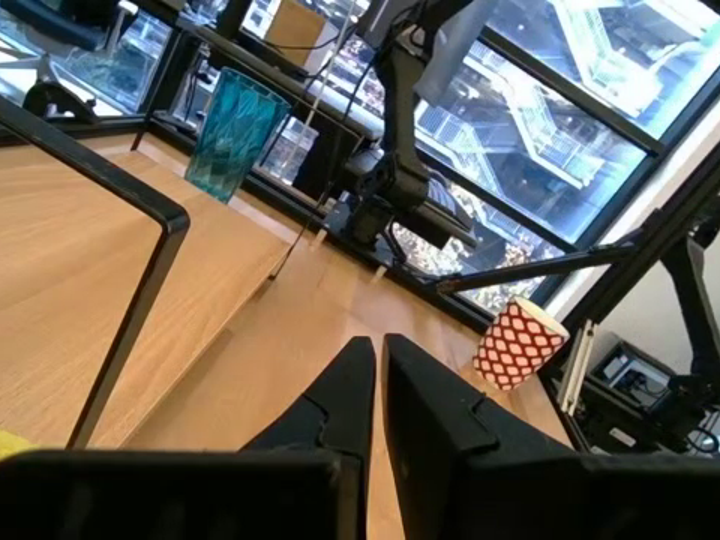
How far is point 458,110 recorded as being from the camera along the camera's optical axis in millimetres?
2178

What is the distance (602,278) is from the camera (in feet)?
2.491

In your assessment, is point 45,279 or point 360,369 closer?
point 360,369

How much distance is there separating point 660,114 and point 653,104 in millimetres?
65

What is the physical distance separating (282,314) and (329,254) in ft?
0.764

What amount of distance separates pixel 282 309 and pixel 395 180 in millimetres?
301

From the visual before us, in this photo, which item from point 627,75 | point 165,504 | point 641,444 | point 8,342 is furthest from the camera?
point 627,75

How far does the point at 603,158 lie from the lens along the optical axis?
89.30 inches

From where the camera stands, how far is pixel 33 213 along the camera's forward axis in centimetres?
31.7

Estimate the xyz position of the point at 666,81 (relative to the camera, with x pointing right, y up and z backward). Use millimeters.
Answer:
(1316, 810, -2154)

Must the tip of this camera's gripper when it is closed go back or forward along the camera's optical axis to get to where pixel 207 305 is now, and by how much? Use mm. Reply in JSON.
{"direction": "forward", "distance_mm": 219}

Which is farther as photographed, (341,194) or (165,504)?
(341,194)

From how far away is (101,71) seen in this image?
1.468 metres

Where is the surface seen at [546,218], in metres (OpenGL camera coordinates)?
(0.886, 0.247, -2.366)

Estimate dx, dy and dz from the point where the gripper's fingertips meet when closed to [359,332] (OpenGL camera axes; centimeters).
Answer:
(-0.6, -5.0, -43.8)

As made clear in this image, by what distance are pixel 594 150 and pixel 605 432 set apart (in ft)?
5.878

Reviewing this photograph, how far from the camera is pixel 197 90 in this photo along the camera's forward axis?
33.44 inches

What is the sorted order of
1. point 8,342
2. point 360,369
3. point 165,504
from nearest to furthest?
point 165,504 → point 360,369 → point 8,342

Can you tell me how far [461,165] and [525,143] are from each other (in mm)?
300

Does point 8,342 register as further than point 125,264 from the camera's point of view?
No

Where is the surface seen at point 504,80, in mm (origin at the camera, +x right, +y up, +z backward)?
(623, 822, -2140)

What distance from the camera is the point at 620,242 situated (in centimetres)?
74.1

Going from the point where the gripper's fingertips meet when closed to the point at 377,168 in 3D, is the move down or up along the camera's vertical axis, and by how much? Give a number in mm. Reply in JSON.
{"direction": "up", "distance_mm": 171}

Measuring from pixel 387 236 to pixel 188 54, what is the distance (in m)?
0.459

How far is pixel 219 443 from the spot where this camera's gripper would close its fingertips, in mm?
227

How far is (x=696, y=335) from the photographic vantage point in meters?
0.774

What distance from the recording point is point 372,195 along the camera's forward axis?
73.3 cm
